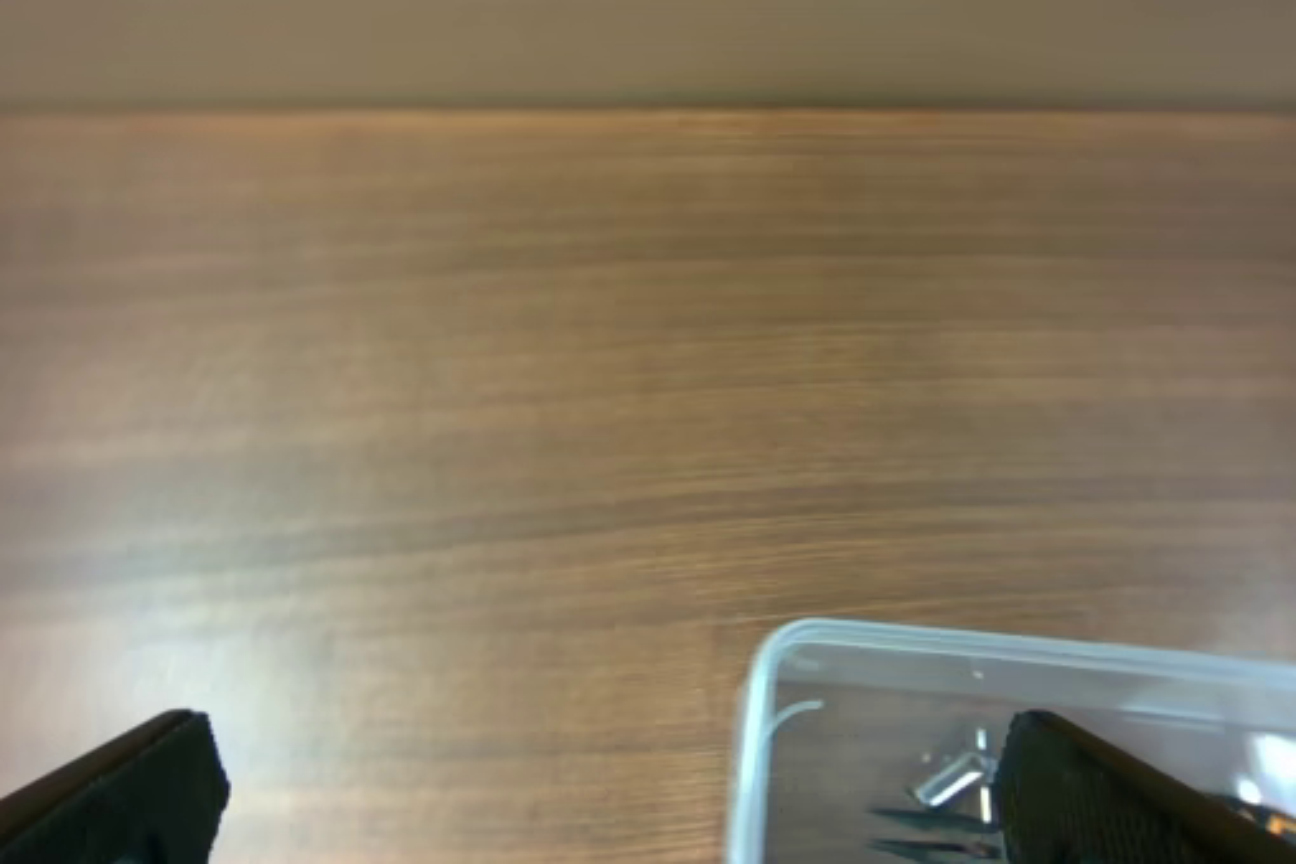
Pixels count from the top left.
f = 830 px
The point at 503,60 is 4 cm above the table.
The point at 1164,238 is 0 cm above the table.
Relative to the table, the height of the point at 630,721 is 0 cm.
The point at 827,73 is 2 cm above the table.
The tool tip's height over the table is 26 cm.
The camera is 36 cm above the table.
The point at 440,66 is 3 cm above the table.
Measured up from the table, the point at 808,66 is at 3 cm.
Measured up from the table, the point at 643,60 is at 3 cm.
